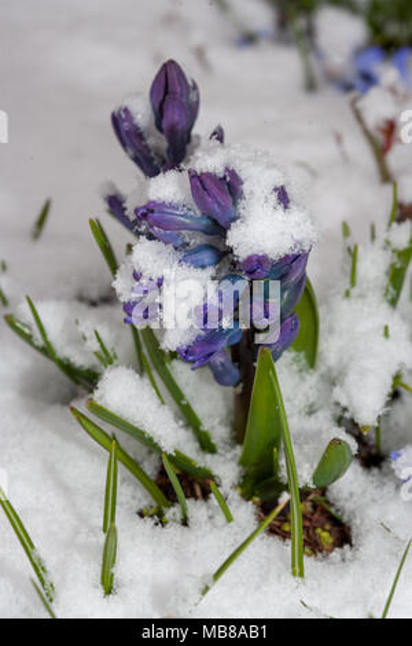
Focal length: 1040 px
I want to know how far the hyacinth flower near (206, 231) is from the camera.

Maybe 31.3 centimeters.

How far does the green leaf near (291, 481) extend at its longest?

I make the green leaf near (291, 481) about 7.1 centimeters.

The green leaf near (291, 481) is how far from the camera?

31.6 centimeters from the camera.

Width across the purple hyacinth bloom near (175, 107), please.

That'd be about 1.5 centimeters.

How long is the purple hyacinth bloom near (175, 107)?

Around 3.3 centimeters, longest side.

